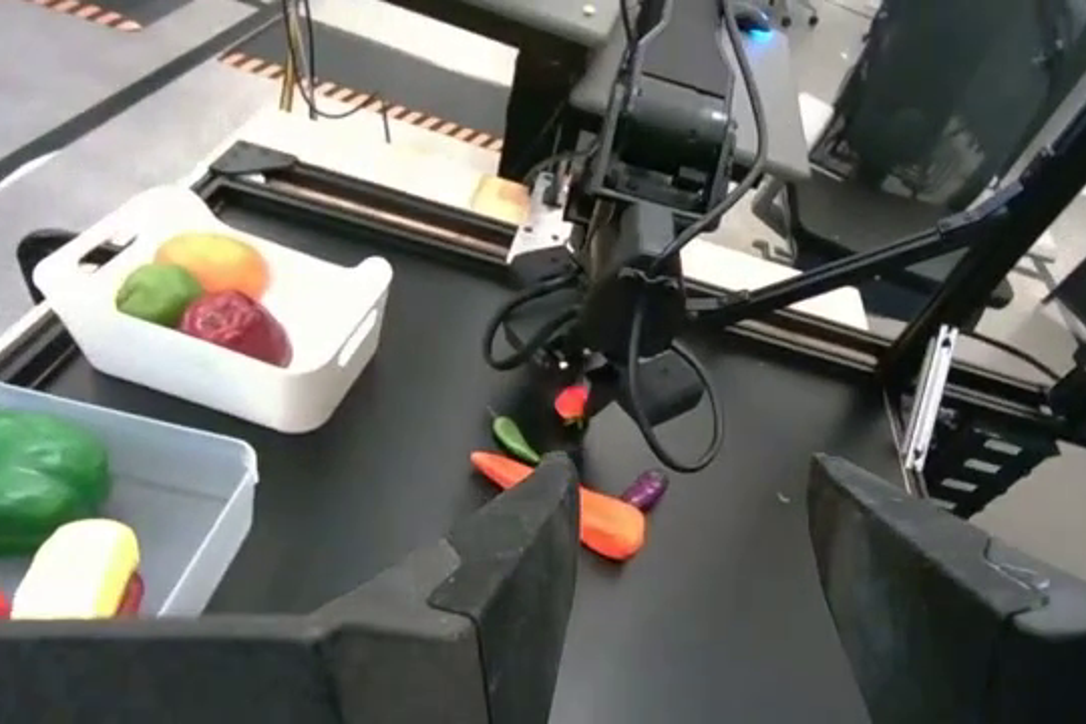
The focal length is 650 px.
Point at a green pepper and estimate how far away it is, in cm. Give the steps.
Pixel: (159, 290)
Edge pixels: (150, 321), (169, 264)
Size in pixels = sqrt((169 - 150)^2 + (321 - 264)^2) = 60 px
Real size ≈ 4.2 cm
Distance = focal length * real size / size in pixels = 650 * 4.2 / 60 = 45.5 cm
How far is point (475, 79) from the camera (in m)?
2.796
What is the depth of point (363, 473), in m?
0.483
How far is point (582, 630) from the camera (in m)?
0.453
